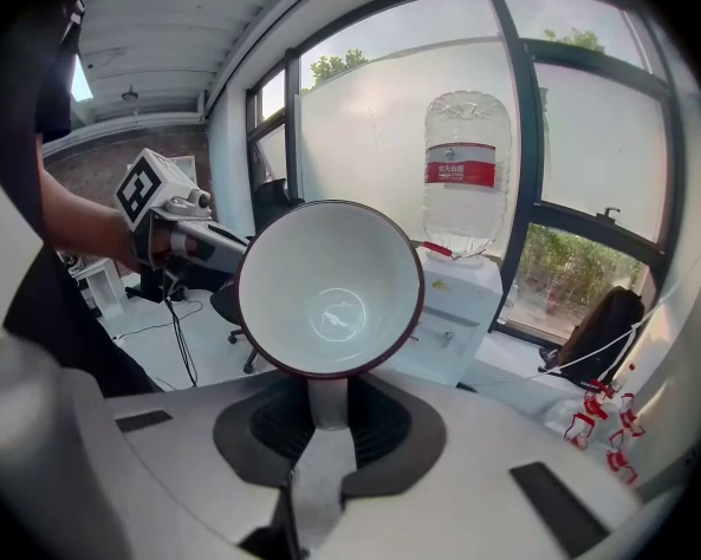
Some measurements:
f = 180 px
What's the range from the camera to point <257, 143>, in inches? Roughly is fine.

About 70 in.

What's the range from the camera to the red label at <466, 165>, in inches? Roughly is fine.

About 14 in.

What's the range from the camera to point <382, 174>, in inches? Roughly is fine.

About 42 in.

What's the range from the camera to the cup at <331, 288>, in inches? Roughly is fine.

About 4 in.

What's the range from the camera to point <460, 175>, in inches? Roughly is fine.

About 14 in.

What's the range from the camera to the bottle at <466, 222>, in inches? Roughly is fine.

About 16 in.

